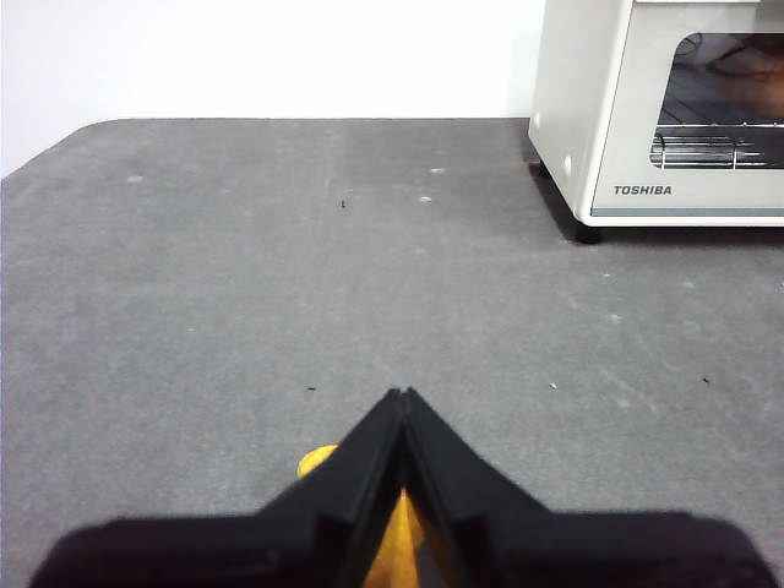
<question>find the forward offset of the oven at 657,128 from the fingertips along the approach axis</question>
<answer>11.1 inches.</answer>
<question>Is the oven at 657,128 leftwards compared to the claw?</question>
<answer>no</answer>
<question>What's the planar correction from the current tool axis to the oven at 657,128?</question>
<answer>Right 6.6 inches / up 1.8 inches.</answer>
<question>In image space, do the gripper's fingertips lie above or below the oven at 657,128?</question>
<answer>Below.</answer>
